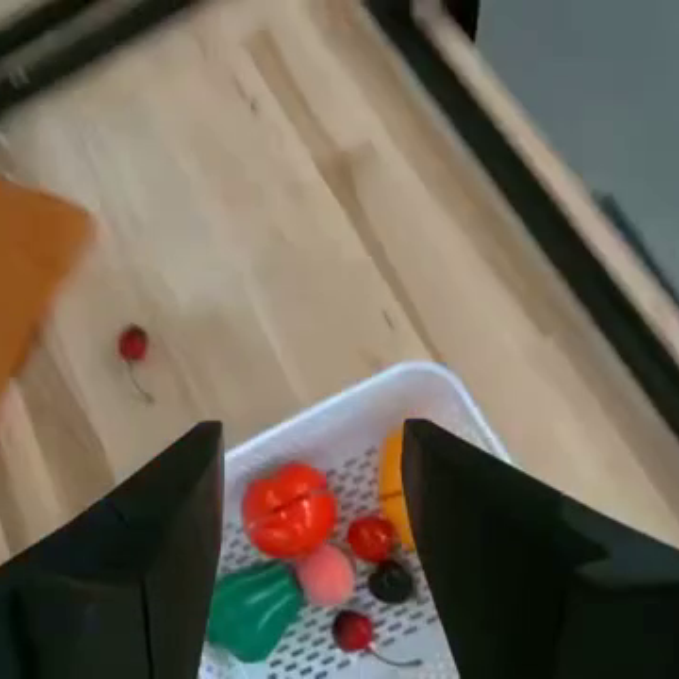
<question>Along the gripper's pointing direction, how far is the fingertip plane from the red tomato at <289, 508> (centimetres)? Roughly is fine. Spell it out.</question>
<answer>Nineteen centimetres.</answer>
<question>What's the tool-frame vertical offset between the gripper's line and the red tomato at <289, 508> (centimetres)? Roughly is fine. Spell it out.</question>
<answer>Fifteen centimetres down.</answer>
